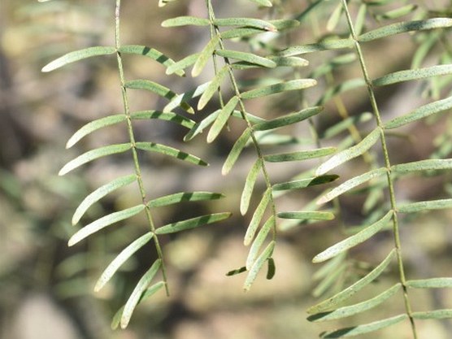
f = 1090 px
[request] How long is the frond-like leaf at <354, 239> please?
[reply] about 2.0 cm
